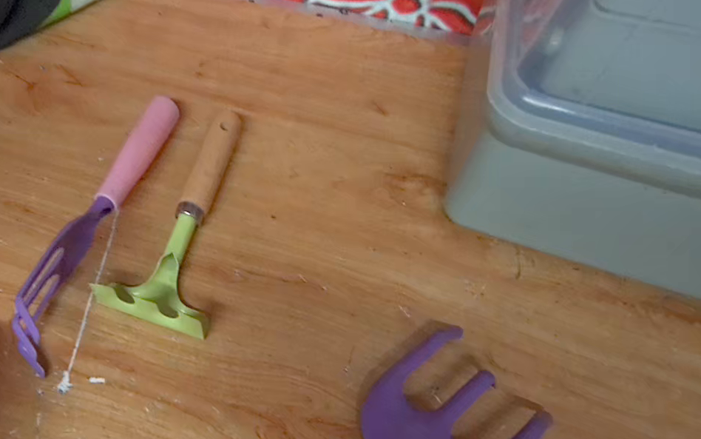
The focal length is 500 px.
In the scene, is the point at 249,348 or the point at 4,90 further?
the point at 4,90

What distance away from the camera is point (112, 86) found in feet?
1.285

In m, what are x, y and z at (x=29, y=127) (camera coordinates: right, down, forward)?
(-0.255, -0.072, 0.352)

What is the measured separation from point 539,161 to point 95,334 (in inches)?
10.64

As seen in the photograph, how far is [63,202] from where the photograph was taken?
324 mm

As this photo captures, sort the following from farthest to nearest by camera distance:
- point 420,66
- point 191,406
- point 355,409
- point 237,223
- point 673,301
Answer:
point 420,66
point 673,301
point 237,223
point 355,409
point 191,406

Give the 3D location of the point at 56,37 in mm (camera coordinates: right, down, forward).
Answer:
(-264, -157, 410)

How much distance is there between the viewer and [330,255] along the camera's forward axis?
0.350 meters

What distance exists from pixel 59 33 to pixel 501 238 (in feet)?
1.303

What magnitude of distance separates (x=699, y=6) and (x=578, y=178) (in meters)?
0.081

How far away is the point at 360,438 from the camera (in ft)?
0.952

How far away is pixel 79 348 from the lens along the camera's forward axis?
10.70 inches

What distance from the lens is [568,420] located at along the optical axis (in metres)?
0.326

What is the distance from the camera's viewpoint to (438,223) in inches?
15.07

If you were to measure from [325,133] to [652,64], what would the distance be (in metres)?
0.196

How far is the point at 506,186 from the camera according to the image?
1.091ft

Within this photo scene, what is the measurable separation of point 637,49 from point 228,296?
0.779 ft

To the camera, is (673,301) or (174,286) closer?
(174,286)

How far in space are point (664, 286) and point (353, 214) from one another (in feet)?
0.634

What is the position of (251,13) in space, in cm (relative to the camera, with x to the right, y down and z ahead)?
(-9.4, -17.7, 46.9)

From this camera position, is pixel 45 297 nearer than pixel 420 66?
Yes

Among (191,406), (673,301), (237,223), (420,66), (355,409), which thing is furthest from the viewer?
(420,66)

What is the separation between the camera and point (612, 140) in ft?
0.947
